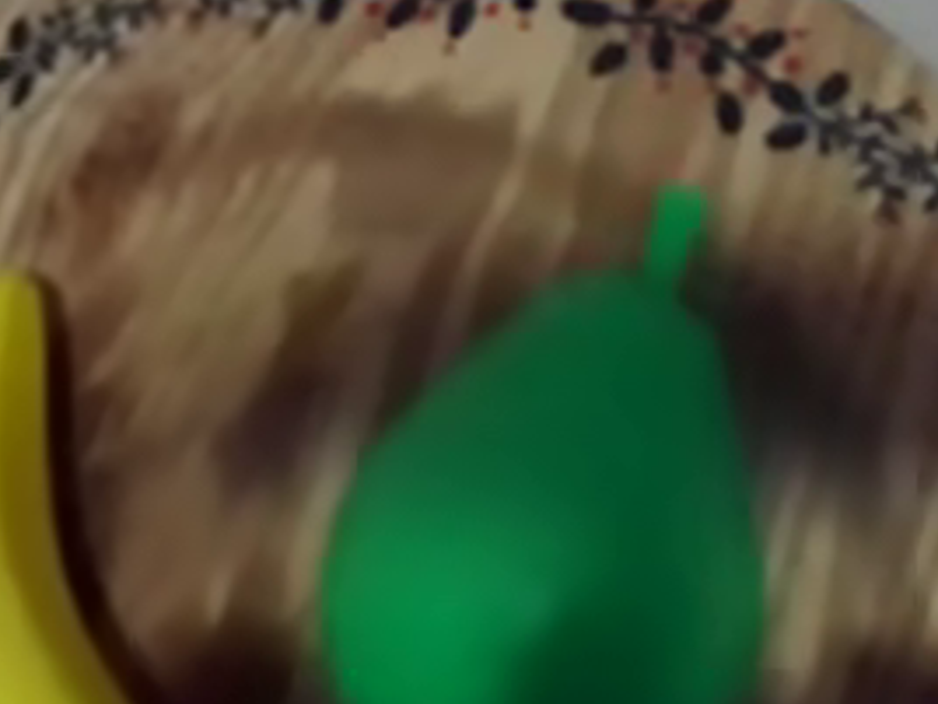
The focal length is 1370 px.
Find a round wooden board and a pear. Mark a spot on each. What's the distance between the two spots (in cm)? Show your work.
Round wooden board: at (292, 152), depth ~ 23.2 cm
Pear: at (544, 548), depth ~ 17.1 cm
Difference in the image plane ~ 8.4 cm
Depth difference = 23.2 - 17.1 = 6.1 cm
Distance = sqrt(difference in the image plane**2 + depth difference**2) = sqrt(8.4**2 + 6.1**2) = 10.4 cm
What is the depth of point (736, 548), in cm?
18.8
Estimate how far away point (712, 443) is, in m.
0.19
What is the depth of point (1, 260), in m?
0.24
